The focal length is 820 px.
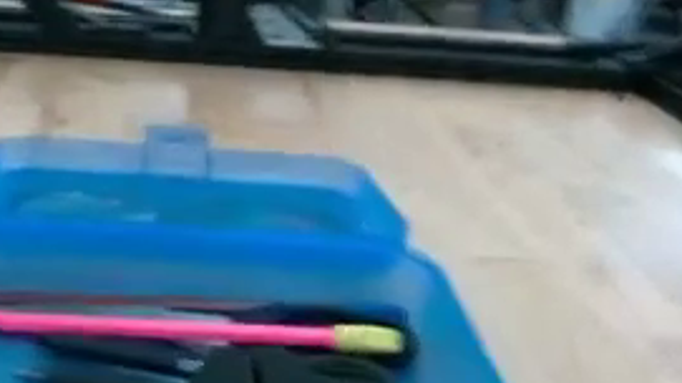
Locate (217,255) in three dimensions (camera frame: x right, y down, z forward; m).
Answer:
(-0.054, 0.028, 0.349)

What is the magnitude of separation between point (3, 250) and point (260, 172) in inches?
6.55

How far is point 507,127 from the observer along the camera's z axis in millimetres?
644

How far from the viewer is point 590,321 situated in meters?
0.409

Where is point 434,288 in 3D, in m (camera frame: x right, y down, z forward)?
(0.037, 0.041, 0.353)

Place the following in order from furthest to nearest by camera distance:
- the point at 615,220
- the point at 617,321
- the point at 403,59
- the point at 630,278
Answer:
the point at 403,59, the point at 615,220, the point at 630,278, the point at 617,321

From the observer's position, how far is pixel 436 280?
0.355 meters

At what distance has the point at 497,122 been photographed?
65.3 centimetres

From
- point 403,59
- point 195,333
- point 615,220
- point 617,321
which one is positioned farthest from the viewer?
point 403,59

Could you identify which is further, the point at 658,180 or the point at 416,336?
the point at 658,180

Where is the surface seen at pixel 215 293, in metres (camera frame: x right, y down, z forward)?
(-0.055, 0.044, 0.351)

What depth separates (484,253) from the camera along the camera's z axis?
0.456 m

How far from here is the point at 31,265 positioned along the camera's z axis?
0.332m

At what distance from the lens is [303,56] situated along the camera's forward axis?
702 millimetres

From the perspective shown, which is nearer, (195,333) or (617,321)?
(195,333)

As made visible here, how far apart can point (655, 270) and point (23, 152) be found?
13.48 inches

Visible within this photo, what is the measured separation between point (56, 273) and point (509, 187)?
11.98 inches

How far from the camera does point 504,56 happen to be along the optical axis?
0.753 metres

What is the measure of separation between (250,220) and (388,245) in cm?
10.6

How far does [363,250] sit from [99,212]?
0.155m

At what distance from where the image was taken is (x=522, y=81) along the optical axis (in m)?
0.750

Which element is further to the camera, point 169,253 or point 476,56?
point 476,56

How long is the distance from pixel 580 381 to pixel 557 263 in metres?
0.104
